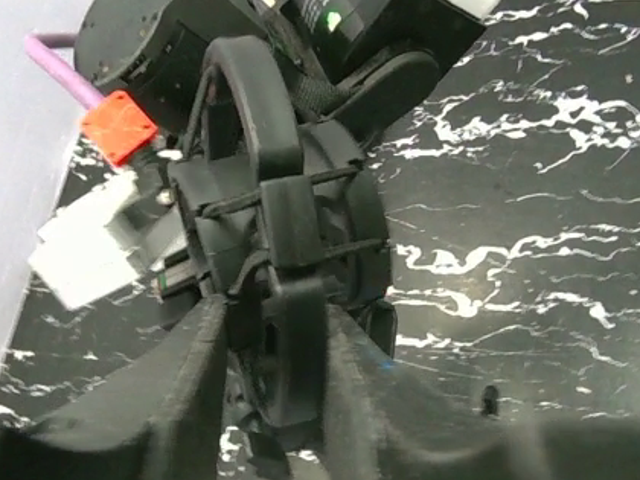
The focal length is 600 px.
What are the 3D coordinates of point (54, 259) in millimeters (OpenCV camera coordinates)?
(-88, 7, 191)

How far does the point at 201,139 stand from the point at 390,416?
124 millimetres

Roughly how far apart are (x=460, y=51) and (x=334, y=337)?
19.6 cm

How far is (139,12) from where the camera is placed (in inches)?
8.96

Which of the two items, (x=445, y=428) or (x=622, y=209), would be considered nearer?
(x=445, y=428)

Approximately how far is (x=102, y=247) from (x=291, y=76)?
4.69 inches

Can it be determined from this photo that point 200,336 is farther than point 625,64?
No

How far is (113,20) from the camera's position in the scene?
0.778ft

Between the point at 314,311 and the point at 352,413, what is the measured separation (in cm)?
4.9

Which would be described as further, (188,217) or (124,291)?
(124,291)

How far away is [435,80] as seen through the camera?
26.6cm

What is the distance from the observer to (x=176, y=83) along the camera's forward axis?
9.33 inches

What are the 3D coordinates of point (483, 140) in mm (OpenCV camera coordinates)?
(155, -94, 579)

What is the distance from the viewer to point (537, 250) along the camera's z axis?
516 millimetres

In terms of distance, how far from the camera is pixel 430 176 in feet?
1.912

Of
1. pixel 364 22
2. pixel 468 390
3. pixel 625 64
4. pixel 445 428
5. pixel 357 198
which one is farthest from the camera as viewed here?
pixel 625 64

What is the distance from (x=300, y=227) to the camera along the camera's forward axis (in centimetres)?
13.3

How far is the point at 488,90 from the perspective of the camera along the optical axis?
1.972 feet

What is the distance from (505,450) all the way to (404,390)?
0.172ft

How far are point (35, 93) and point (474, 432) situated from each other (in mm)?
803

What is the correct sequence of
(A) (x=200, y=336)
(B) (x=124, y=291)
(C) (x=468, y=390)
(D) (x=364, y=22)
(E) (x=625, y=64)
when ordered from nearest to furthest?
(A) (x=200, y=336)
(D) (x=364, y=22)
(C) (x=468, y=390)
(E) (x=625, y=64)
(B) (x=124, y=291)

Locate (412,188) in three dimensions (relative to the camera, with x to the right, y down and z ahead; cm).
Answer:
(8.8, -5.0, 58.5)

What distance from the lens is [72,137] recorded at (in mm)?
796
